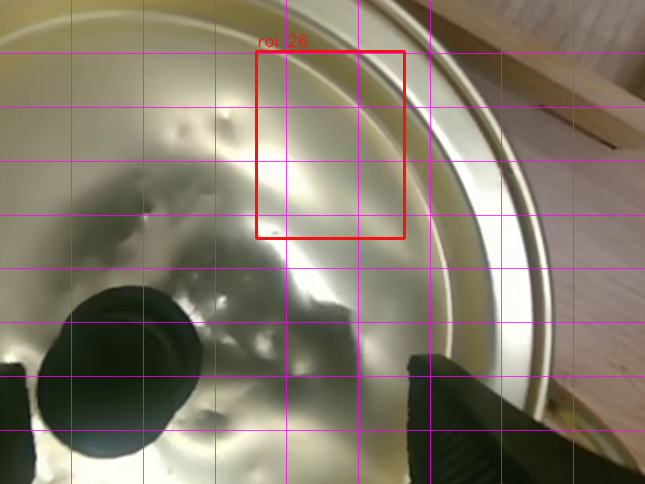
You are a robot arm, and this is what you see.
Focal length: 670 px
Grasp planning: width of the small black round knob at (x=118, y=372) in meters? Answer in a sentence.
It's about 0.023 m across.

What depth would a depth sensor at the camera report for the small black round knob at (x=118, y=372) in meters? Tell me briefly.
Approximately 0.107 m.

